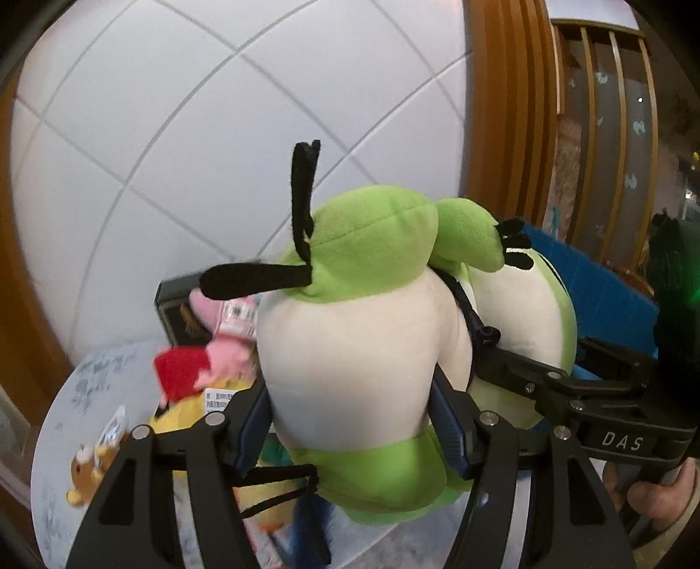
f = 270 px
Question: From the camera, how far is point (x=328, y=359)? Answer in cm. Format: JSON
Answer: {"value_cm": 8.8}

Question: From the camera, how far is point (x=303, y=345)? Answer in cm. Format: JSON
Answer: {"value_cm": 9.0}

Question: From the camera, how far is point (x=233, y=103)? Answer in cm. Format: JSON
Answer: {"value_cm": 46.6}

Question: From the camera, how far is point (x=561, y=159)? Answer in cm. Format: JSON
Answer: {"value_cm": 84.0}

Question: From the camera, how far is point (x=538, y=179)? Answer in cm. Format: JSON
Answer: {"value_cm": 83.2}

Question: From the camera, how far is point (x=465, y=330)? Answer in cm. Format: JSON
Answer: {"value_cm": 12.8}

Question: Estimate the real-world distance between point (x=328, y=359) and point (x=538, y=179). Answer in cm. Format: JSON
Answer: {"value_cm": 119.9}

